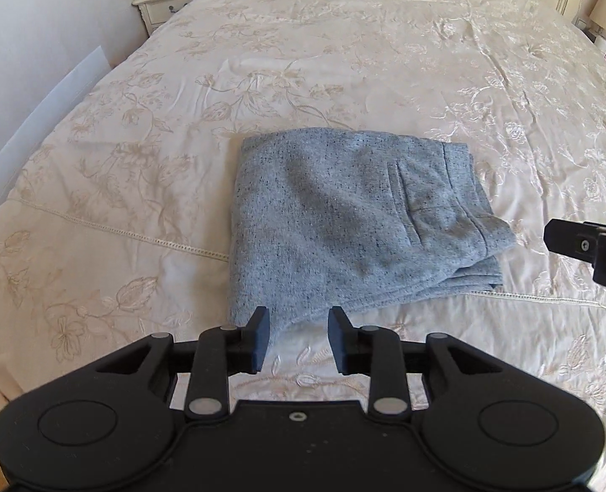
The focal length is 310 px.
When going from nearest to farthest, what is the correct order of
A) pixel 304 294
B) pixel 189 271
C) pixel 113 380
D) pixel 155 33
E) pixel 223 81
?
pixel 113 380 < pixel 304 294 < pixel 189 271 < pixel 223 81 < pixel 155 33

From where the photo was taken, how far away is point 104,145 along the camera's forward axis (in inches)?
15.94

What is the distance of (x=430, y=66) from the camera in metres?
0.509

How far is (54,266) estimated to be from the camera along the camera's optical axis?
31.6 cm

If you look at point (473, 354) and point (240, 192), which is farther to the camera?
point (240, 192)

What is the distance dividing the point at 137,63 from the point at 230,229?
0.525m

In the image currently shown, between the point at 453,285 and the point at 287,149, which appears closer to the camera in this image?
the point at 453,285

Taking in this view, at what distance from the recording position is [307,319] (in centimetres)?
27.2

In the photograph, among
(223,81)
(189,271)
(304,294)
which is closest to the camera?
(304,294)

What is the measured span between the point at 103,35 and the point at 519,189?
1694 millimetres

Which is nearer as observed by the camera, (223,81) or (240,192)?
(240,192)

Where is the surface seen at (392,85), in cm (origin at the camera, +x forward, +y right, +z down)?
(46.4, 15.1, -27.1)

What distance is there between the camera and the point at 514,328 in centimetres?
27.7

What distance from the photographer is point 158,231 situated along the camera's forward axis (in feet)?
1.112

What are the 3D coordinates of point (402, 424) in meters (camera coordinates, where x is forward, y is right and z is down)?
(0.055, 0.021, 0.037)

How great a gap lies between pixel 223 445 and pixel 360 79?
54.0cm

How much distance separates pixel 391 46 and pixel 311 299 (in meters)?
0.566

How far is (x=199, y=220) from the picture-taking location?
0.344 meters

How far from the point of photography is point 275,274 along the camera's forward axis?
284 mm

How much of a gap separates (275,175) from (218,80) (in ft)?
0.874

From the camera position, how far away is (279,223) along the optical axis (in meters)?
0.314

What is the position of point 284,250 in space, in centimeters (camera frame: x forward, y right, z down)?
(29.3, -1.8, 0.4)

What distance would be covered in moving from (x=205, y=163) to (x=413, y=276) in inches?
11.26
